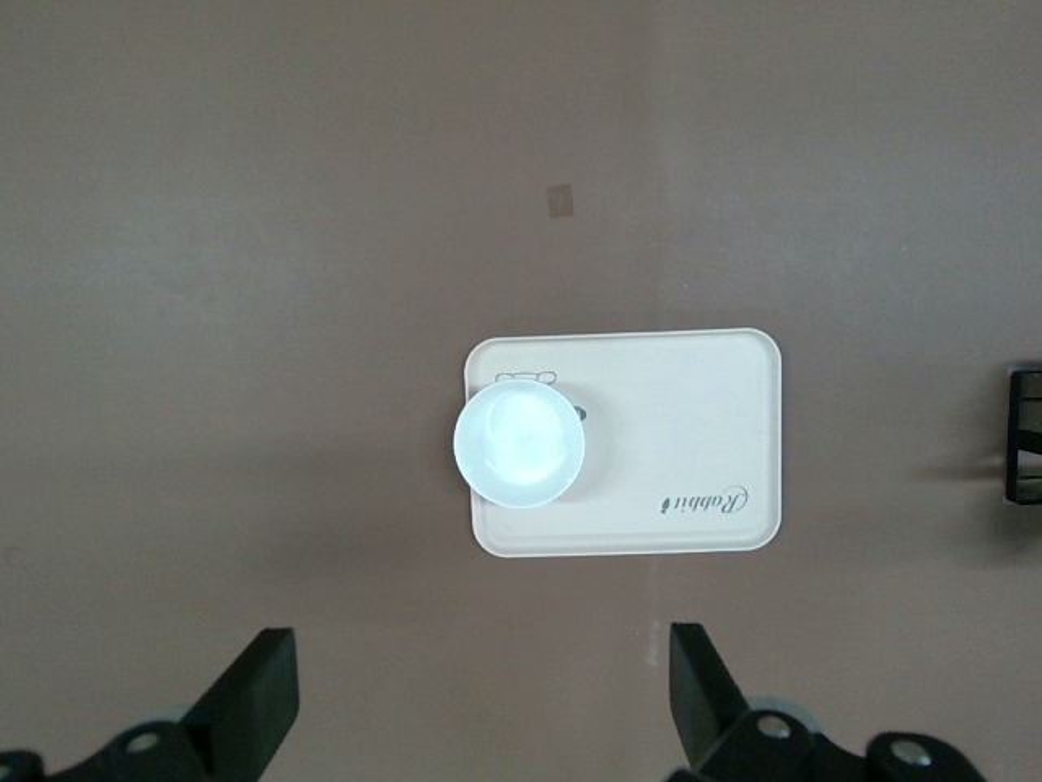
(1) How much is the width of the white bowl? Round it.
Solution: 12 centimeters
(2) If I'm looking through this camera, how far away is the white bowl? Round it.
Solution: 61 centimeters
